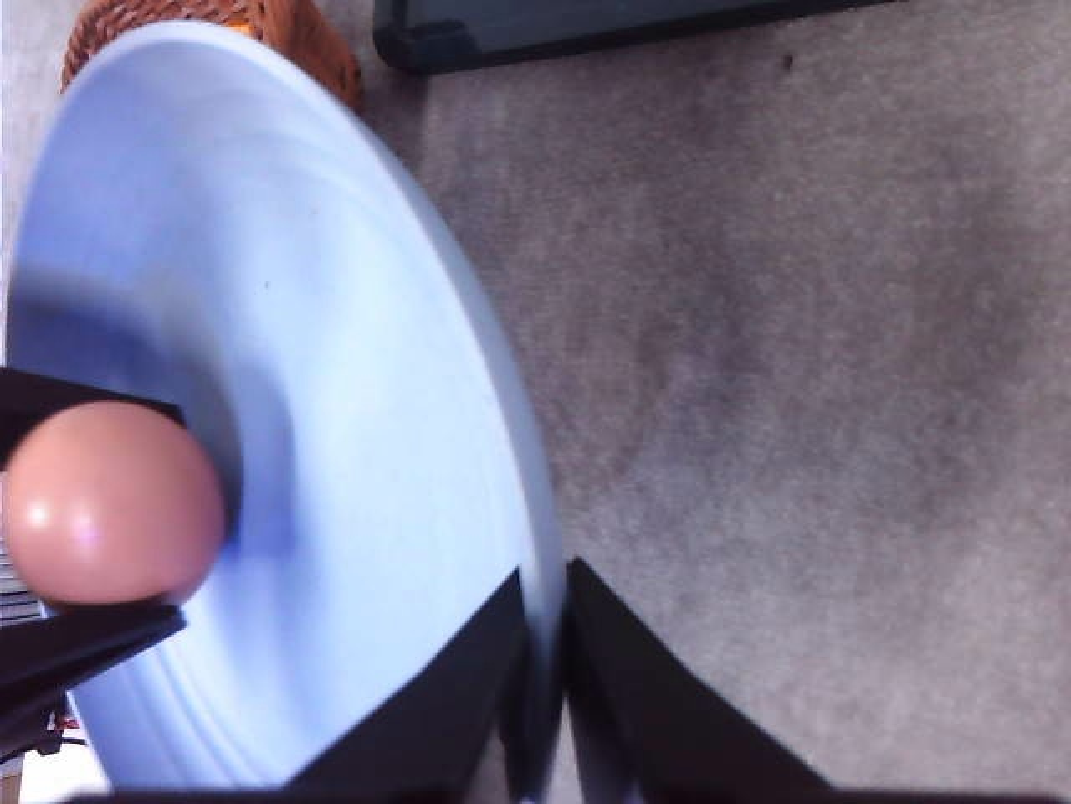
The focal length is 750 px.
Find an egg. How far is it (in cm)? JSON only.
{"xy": [112, 498], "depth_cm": 15.7}
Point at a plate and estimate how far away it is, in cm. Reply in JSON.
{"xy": [231, 258], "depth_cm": 17.3}
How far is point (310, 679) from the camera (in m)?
0.17
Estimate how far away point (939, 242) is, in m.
0.18
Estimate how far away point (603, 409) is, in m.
0.24
